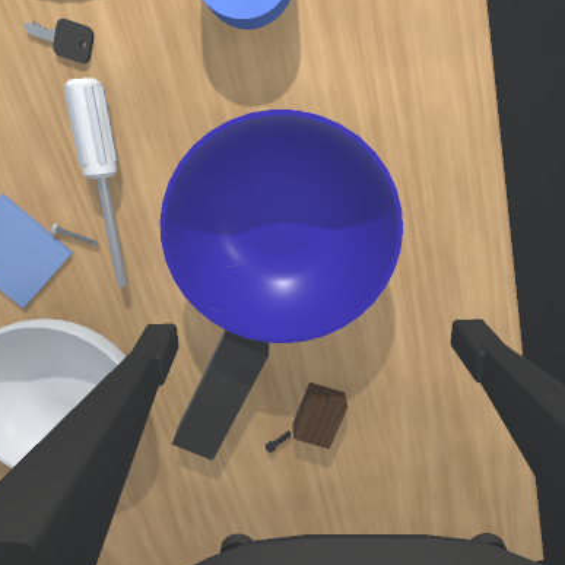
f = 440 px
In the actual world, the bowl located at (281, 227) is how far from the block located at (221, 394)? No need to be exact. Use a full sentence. The distance of the bowl located at (281, 227) from the block located at (221, 394) is about 14 centimetres.
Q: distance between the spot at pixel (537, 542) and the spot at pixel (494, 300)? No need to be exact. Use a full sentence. The distance of the spot at pixel (537, 542) from the spot at pixel (494, 300) is about 24 centimetres.
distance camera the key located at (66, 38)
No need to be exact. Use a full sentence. Along the camera's viewing axis, the key located at (66, 38) is 26 centimetres out.
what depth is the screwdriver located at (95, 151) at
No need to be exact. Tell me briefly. The screwdriver located at (95, 151) sits 27 centimetres from the camera.
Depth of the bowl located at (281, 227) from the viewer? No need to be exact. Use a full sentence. Looking through the camera, the bowl located at (281, 227) is about 30 centimetres away.
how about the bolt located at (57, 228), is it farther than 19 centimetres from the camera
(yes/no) yes
